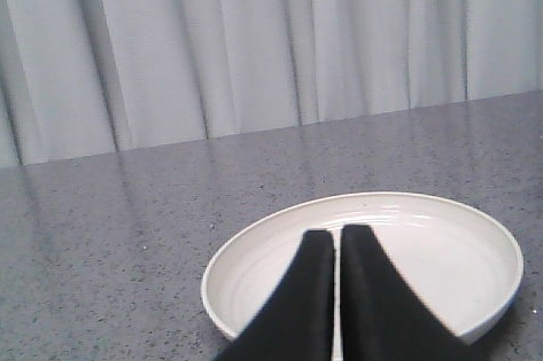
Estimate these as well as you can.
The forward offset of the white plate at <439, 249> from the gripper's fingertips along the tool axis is 233 millimetres.
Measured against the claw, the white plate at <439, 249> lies right.
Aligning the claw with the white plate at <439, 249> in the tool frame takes 76 millimetres right and 157 millimetres down.
